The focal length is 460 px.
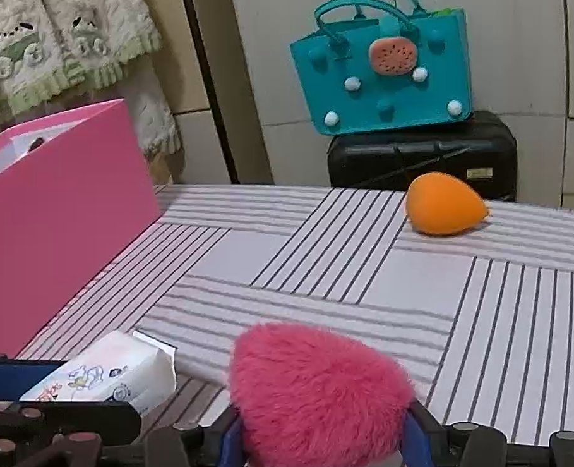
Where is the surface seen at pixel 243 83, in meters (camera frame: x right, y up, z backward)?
(-0.128, 0.435, -1.308)

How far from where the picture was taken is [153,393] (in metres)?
0.18

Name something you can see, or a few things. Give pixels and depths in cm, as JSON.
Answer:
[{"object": "teal bag", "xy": [382, 66], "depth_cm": 76.3}, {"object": "fluffy pink heart-shaped plush", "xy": [319, 401], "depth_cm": 11.8}, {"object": "orange egg-shaped sponge", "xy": [445, 203], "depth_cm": 28.3}, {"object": "tissue pack", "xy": [104, 373], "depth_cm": 17.6}, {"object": "black suitcase", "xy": [423, 155], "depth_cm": 80.0}, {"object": "tall pink box", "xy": [3, 237], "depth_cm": 26.7}]

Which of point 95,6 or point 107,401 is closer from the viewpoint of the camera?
point 107,401

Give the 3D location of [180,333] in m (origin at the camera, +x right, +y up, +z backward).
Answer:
(-0.062, -0.057, -0.263)

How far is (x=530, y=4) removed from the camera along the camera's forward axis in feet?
2.56

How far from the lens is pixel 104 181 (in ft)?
1.14

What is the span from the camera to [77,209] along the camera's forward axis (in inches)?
12.83

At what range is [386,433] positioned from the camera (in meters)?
0.12

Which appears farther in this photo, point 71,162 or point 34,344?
point 71,162

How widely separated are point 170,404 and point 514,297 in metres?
0.19

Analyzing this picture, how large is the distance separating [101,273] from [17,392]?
7.03 inches

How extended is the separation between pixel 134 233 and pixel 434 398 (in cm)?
28.1

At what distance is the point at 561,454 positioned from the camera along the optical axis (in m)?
0.07

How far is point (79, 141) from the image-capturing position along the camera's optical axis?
32.1cm

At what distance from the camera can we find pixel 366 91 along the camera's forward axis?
2.695ft

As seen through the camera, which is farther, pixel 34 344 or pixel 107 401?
pixel 34 344

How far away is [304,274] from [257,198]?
0.414ft
